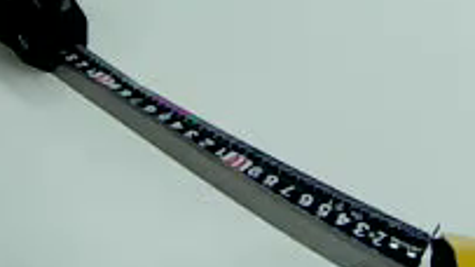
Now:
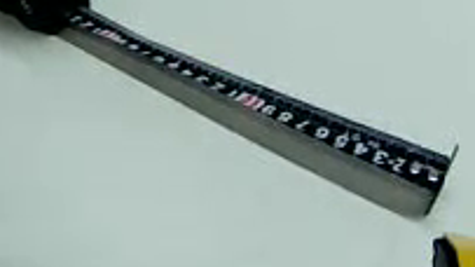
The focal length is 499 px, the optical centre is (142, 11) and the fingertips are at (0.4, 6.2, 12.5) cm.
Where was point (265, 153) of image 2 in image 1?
[250, 216]
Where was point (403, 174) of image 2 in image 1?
[382, 249]
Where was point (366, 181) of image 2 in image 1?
[346, 252]
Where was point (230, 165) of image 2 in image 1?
[213, 225]
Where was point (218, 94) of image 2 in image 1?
[206, 151]
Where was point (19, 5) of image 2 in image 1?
[16, 40]
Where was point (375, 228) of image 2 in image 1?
out of view
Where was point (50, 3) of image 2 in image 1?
[46, 41]
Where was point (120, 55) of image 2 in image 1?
[113, 99]
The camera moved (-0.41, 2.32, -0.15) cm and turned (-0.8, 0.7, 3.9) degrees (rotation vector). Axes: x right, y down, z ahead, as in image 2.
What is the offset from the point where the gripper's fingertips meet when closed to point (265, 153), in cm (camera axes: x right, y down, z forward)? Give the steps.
Match in image 1: (250, 216)
Lens distortion: too large to triangulate
Depth by eye ≈ 22.5 cm
Right of the camera ≈ 5.8 cm
Down from the camera ≈ 6.7 cm
Offset = (right, down, depth) − fingertips = (5.8, 6.7, 22.5) − (0.4, 6.2, 12.5) = (5.4, 0.5, 10.0) cm
Between the fingers? no
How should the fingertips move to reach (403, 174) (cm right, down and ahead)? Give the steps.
Match in image 1: (382, 249)
Lens distortion: too large to triangulate
Depth by eye ≈ 18.2 cm
Right of the camera ≈ 11.0 cm
Down from the camera ≈ 6.9 cm
Offset = (right, down, depth) − fingertips = (11.0, 6.9, 18.2) − (0.4, 6.2, 12.5) = (10.6, 0.7, 5.7) cm
Between the fingers? no
